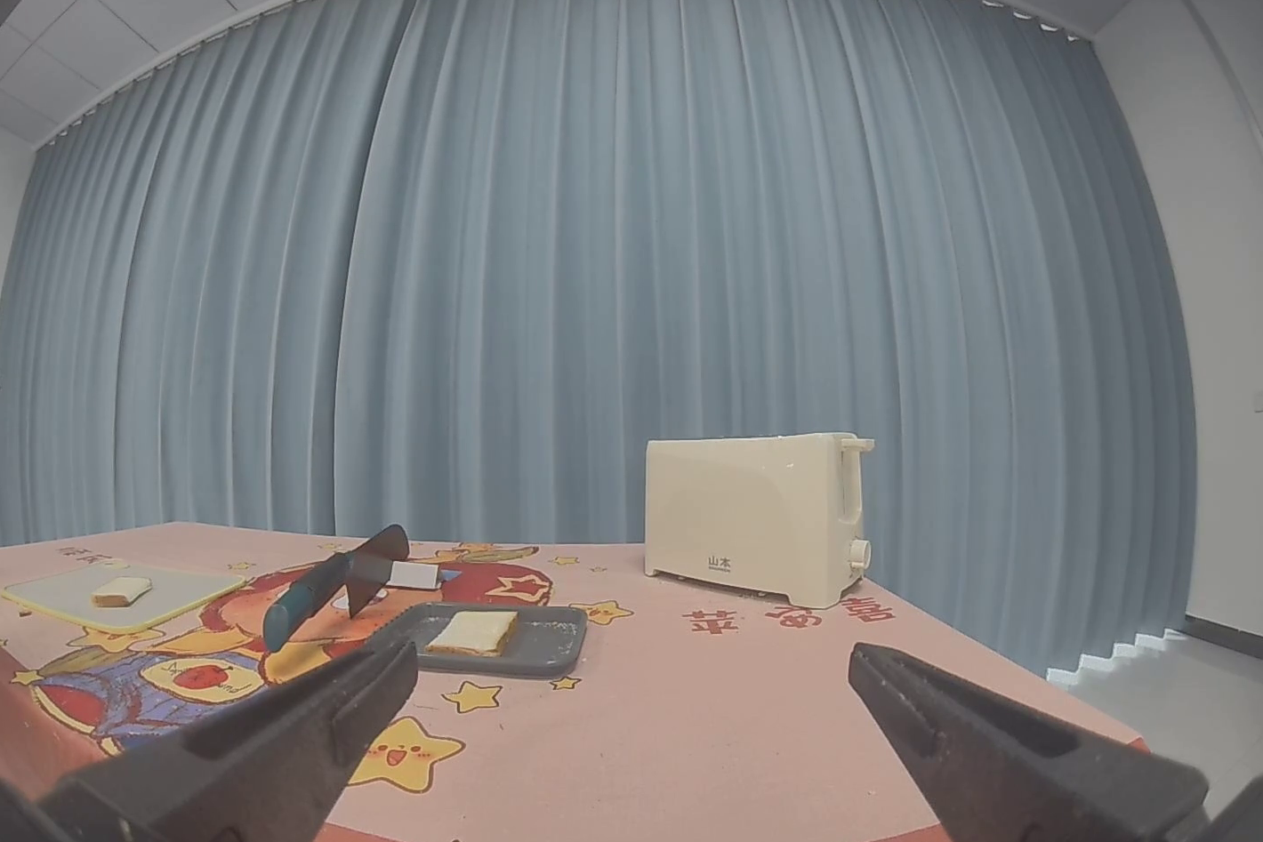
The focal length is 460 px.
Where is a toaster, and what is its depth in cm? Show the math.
Location: (758, 514)
Endpoints: (757, 590), (759, 437)
Apparent size = √((759 - 757)² + (590 - 437)²) = 153 px
Actual size ≈ 15.0 cm
Depth = focal length · actual size / apparent size = 460 · 15.0 / 153 = 45.1 cm
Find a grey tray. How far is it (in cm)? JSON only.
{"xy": [544, 646], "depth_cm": 32.4}
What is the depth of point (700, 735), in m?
0.218
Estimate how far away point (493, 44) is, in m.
1.298
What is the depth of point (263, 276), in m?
1.246
